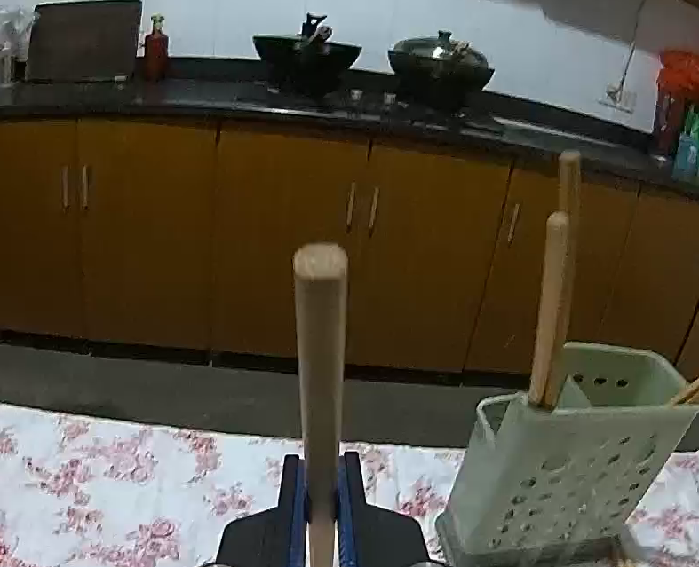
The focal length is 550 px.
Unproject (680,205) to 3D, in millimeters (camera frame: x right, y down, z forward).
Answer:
(1017, -260, 1456)

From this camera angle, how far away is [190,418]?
137.6 centimetres

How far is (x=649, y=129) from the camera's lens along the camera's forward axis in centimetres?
192.8

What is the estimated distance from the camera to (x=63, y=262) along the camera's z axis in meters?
1.41

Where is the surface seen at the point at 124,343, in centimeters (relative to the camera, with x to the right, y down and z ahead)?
(-67.5, 17.4, 154.6)

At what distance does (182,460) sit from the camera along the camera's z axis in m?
0.38

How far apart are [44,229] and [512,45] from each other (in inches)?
65.26

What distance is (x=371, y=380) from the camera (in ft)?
5.45

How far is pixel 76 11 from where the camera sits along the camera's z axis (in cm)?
159.0

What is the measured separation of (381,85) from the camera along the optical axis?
182.2cm

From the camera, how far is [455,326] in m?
1.59

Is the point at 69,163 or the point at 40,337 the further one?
the point at 40,337

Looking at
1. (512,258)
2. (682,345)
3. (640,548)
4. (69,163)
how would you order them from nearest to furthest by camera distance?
(640,548) → (69,163) → (512,258) → (682,345)

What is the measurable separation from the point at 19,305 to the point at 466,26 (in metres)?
1.75

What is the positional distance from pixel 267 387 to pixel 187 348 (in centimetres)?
26.5

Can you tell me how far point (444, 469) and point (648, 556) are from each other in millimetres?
185

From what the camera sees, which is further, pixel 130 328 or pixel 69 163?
pixel 130 328

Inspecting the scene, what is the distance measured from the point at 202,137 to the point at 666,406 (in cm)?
125.2

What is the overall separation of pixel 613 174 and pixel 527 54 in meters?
0.66

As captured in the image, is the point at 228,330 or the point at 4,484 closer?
the point at 4,484

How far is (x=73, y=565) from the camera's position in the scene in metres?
0.27

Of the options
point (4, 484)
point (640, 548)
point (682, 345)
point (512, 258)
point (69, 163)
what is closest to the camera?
point (4, 484)

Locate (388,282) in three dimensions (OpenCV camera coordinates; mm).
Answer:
(108, -3, 1513)
